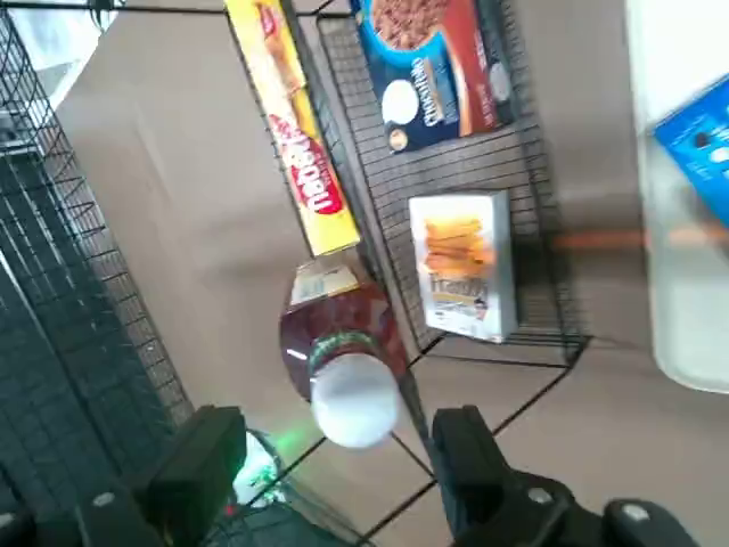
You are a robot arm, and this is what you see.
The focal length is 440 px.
**Given 10cm, is the white cap at (x=355, y=400) nearer the camera than that?**
nope

**Estimate the distance from the camera to the spot at pixel (x=661, y=81). Answer in centimeters.**
approx. 33.9cm

**what is distance of the spot at pixel (x=425, y=50) to the camera
Answer in centimeters.**
approx. 39.0cm

**Now determine: the spot at pixel (x=39, y=358) or the spot at pixel (x=576, y=116), which is farther from the camera?**
the spot at pixel (x=39, y=358)

**I need to know which is nearer the camera, the spot at pixel (x=219, y=302) or the spot at pixel (x=681, y=256).**
the spot at pixel (x=681, y=256)

**Now find how far the white cap at (x=355, y=400) is from the spot at pixel (x=661, y=81). Answer in centimeters.**
approx. 34.3cm

